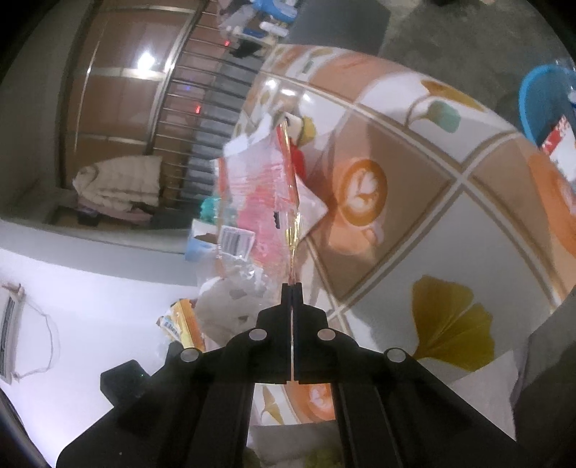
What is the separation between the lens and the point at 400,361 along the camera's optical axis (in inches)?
2.53

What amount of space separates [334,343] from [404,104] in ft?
0.525

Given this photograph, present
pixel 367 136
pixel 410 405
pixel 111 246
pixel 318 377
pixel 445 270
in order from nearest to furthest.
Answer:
pixel 410 405 < pixel 318 377 < pixel 445 270 < pixel 367 136 < pixel 111 246

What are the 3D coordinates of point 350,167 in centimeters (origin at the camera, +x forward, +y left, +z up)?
(16.5, -4.3, 5.5)

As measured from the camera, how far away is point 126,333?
1218 mm

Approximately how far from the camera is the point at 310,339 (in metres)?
0.085

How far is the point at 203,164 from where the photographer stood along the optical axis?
2.263 metres

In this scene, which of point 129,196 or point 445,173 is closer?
point 445,173

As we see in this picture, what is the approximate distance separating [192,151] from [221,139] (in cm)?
34.8

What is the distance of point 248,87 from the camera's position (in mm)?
1824

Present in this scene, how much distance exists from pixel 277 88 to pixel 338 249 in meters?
0.320

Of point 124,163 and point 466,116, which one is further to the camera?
point 124,163

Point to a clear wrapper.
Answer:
(259, 194)

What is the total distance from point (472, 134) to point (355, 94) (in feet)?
0.386

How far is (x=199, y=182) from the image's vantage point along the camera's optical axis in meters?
2.393

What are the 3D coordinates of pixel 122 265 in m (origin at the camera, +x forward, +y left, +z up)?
(1.134, 1.143, -0.184)

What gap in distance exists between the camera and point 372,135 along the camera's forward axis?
145mm

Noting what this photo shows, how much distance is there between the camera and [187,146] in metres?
2.042
